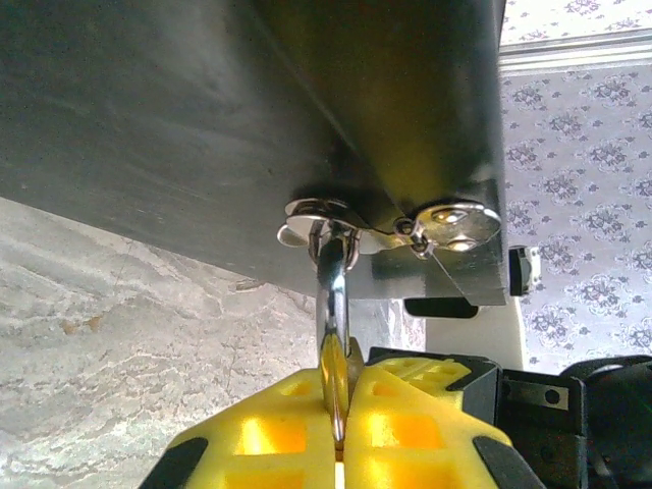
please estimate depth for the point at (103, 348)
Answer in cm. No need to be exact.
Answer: around 13 centimetres
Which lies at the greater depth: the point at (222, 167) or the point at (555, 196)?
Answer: the point at (555, 196)
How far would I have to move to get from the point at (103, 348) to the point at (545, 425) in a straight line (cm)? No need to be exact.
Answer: around 15 centimetres
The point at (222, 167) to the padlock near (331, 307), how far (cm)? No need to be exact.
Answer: around 4 centimetres
